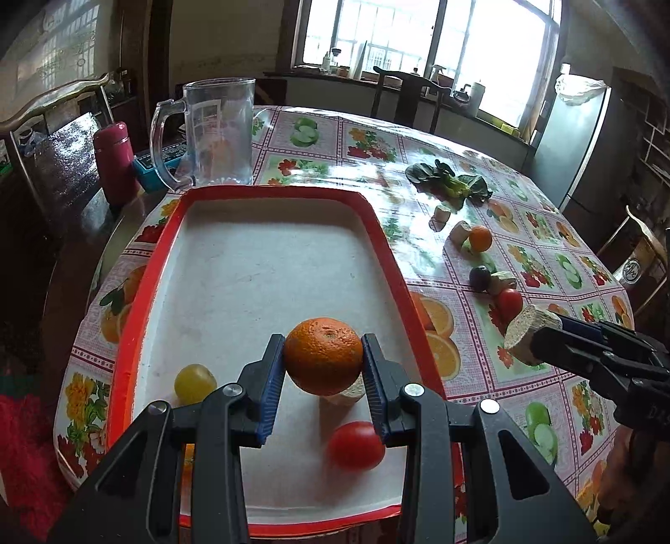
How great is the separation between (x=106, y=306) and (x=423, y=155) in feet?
1.810

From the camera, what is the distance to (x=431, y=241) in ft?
0.977

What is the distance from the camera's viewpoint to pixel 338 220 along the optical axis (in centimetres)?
28.9

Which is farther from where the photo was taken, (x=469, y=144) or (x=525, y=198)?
(x=469, y=144)

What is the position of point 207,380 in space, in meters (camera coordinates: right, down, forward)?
(-0.069, 0.064, 0.136)

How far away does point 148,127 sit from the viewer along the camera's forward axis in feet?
3.685

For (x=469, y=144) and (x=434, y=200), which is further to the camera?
(x=469, y=144)

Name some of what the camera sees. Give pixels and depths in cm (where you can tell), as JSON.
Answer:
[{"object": "beige chunk", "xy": [347, 393]}, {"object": "yellow-green fruit", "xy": [195, 383], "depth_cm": 13.1}, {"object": "red tomato", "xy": [356, 445], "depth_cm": 11.5}, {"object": "clear glass jug", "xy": [218, 134]}, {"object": "red-rimmed tray", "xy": [268, 268], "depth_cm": 22.9}, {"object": "pink flask", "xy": [112, 161]}]

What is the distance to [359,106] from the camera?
1.304 m

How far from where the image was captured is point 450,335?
206 mm

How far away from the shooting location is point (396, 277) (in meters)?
0.211

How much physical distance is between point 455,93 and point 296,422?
6.113 feet

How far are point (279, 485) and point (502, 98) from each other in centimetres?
214.6

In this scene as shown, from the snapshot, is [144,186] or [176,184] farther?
[144,186]

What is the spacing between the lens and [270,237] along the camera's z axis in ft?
0.841

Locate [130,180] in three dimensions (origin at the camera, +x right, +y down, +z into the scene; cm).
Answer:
(-31.1, -15.3, 31.3)

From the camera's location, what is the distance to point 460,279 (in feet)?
0.853

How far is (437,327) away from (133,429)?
226 millimetres
